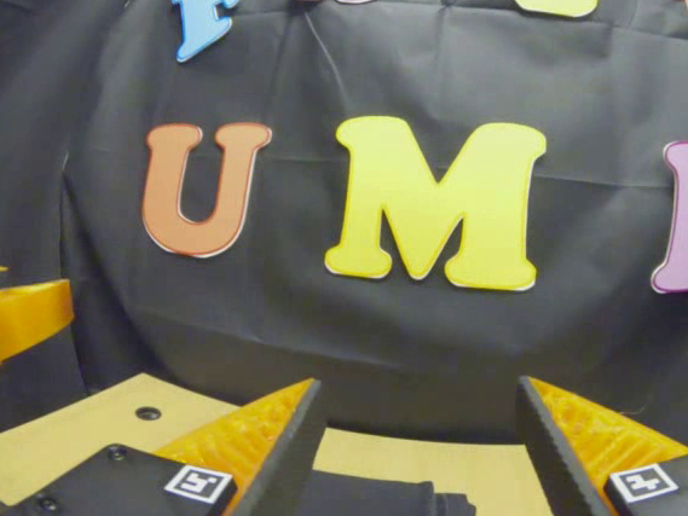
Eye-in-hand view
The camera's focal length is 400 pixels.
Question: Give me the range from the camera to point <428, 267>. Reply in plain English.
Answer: Around 60.5 centimeters.

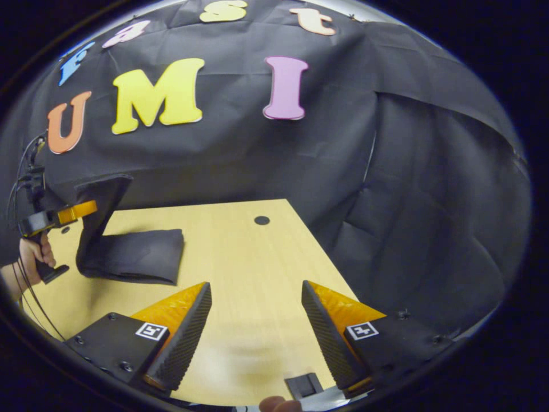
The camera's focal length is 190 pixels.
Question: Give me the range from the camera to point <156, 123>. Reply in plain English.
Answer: Around 47.5 centimeters.

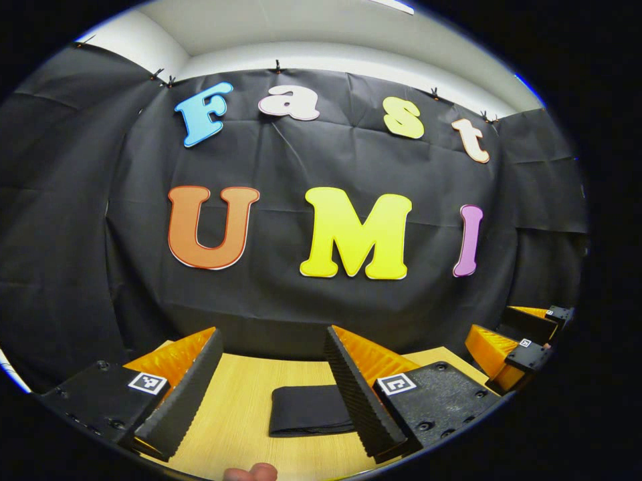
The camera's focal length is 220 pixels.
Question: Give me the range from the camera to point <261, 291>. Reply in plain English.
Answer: Around 58.9 centimeters.

